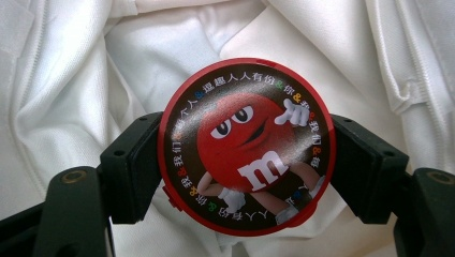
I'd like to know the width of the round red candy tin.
Approximately 2.2 in
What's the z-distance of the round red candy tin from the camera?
Approximately 2.9 in
